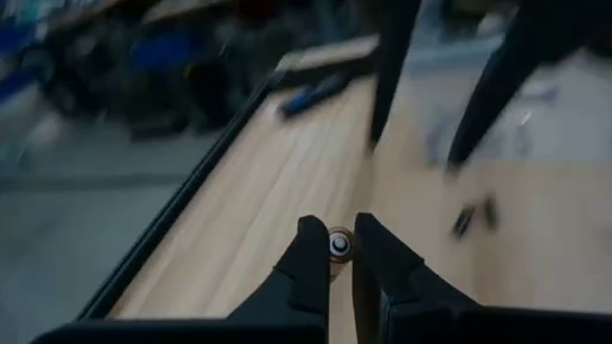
Operator: What's the camera's distance to the surface at (201, 190)? (Unit: metres)
Robot: 0.59
Operator: Figure out the depth difference between the surface at (10, 45) and the closer surface at (48, 195)
(Unit: metres)
Robot: 1.27
Operator: Looking at this photo, is the surface at (54, 18) or the surface at (191, 151) farther from where the picture was taken?
Robot: surface at (54, 18)
